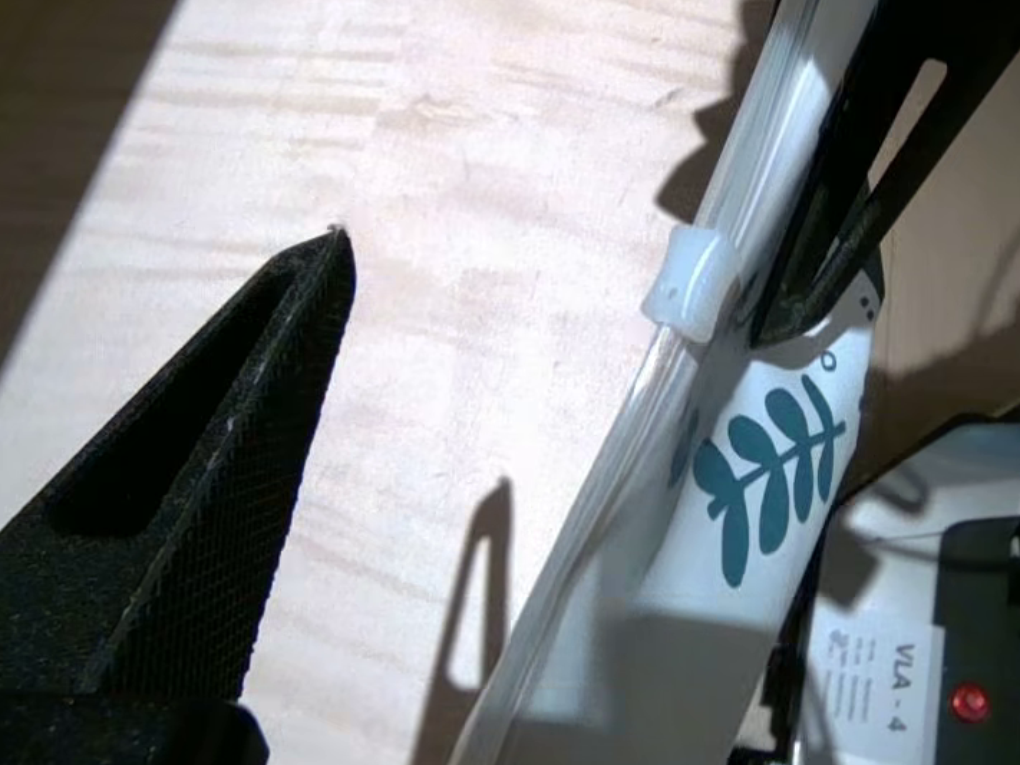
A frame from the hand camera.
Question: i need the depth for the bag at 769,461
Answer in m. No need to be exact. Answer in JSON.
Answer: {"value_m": 0.15}

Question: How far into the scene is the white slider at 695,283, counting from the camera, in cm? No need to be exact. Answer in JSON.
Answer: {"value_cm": 11}

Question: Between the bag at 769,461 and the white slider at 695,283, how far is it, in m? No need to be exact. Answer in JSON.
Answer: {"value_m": 0.06}

